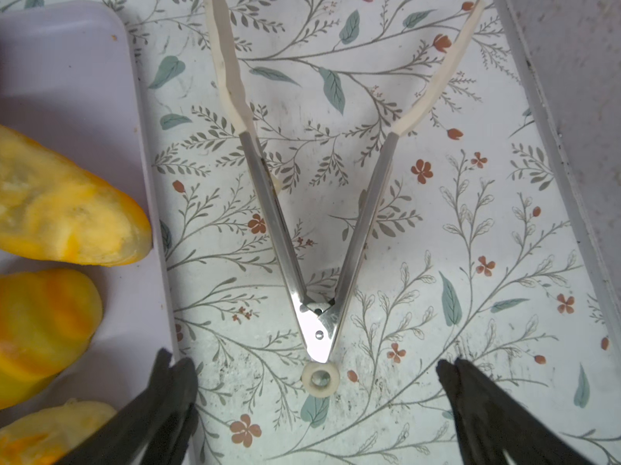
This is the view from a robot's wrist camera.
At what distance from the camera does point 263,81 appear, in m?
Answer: 0.204 meters.
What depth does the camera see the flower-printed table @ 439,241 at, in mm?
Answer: 186 millimeters.
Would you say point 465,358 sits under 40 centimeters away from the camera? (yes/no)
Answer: Yes.
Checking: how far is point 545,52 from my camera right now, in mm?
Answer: 239 millimeters.
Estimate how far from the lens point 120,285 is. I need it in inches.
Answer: 7.2 inches.
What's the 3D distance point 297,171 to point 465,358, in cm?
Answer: 17.2 centimeters.
